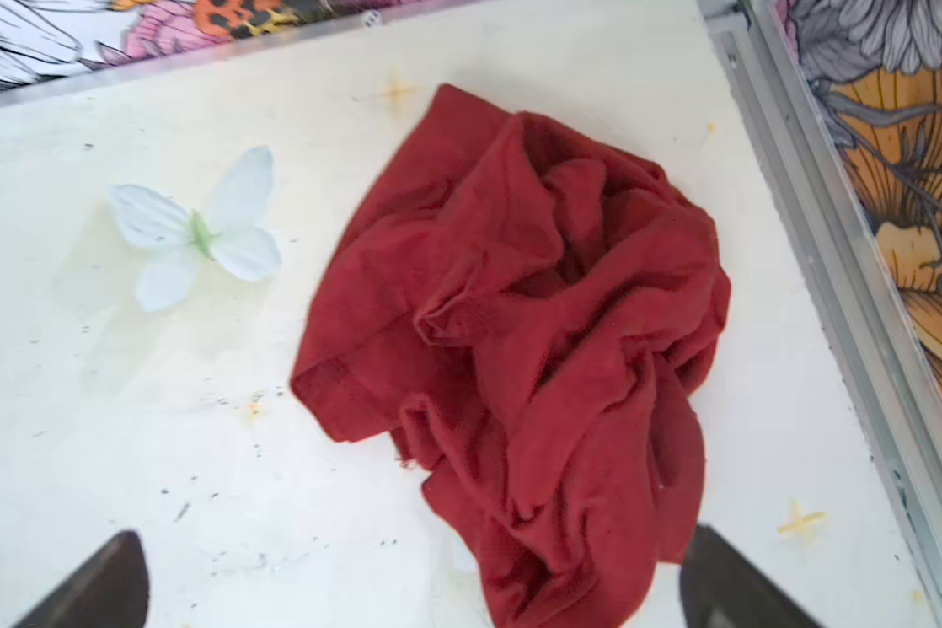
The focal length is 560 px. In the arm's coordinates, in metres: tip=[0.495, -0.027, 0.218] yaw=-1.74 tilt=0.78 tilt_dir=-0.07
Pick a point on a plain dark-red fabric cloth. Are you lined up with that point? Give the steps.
Plain dark-red fabric cloth: at (516, 322)
Where the gripper would land, going straight down: (442, 477)
Error right in the picture ≈ 0.031 m
Error up in the picture ≈ 0.055 m
Picture right, in the arm's axes = (cos(yaw), sin(yaw)) = (cos(-1.74), sin(-1.74)) = (-0.168, -0.986)
Picture up, in the arm's axes = (-sin(yaw), cos(yaw)) = (0.986, -0.168)
Move = error right · picture right + error up · picture up = 0.031 · (-0.168, -0.986) + 0.055 · (0.986, -0.168) = (0.049, -0.040) m
Goal = tip + move = (0.495, -0.027) + (0.049, -0.040) = (0.544, -0.067) m
Distance to move = √(0.049² + (-0.040)²) = 0.063 m
Lined up (within 0.02 m)? 0.063 ≥ 0.02, so no
